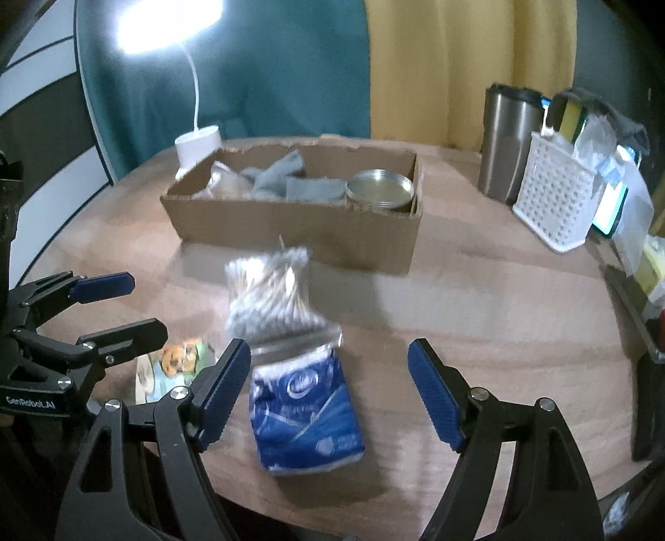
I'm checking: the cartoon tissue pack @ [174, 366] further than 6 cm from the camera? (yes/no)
Yes
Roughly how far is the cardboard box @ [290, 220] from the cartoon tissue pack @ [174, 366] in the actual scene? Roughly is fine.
The distance is about 14 cm.
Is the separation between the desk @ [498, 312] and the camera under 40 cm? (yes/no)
Yes
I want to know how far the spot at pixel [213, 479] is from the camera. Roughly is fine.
Somewhere near 11 cm.
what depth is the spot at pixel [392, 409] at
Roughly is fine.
Maybe 14 cm.
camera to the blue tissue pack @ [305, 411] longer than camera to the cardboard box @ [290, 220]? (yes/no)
No
